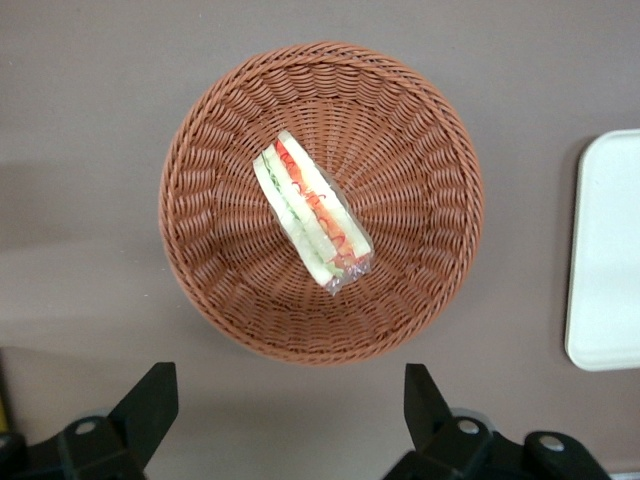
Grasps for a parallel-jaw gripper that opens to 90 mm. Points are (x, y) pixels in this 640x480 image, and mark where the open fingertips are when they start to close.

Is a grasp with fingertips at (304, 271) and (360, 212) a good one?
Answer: Yes

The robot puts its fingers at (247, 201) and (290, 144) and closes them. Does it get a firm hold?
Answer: No

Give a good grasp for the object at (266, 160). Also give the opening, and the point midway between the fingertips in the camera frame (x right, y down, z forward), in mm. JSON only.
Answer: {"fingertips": [[279, 246], [348, 188]], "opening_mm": 72, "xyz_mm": [-7, -22, 308]}

